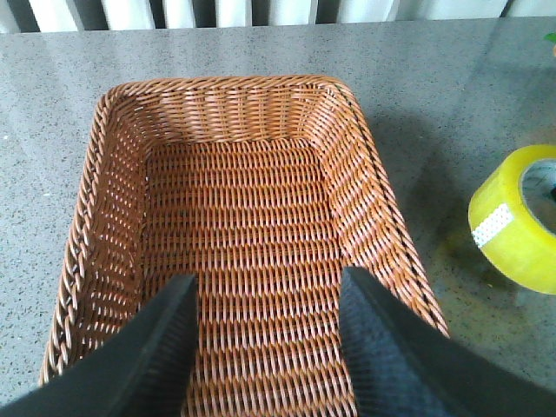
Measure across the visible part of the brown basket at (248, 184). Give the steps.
Actual size ≈ 24.6 cm
Edge pixels: (67, 245), (412, 245)
Size in the image = 412 − 67 = 345 px
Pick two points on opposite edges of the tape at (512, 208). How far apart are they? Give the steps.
Actual size ≈ 9.8 cm
Edge pixels: (512, 154), (512, 279)
Size in the image = 279 − 154 = 125 px
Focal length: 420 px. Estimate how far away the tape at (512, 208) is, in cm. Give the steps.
Distance = focal length × actual size ÷ size in the image = 420 × 9.8 ÷ 125 = 32.9 cm
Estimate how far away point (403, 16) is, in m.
0.661
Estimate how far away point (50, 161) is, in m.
0.435
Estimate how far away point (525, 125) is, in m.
0.504
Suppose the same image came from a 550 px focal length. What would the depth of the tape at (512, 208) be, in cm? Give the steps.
Distance = focal length × actual size ÷ size in the image = 550 × 9.8 ÷ 125 = 43.1 cm
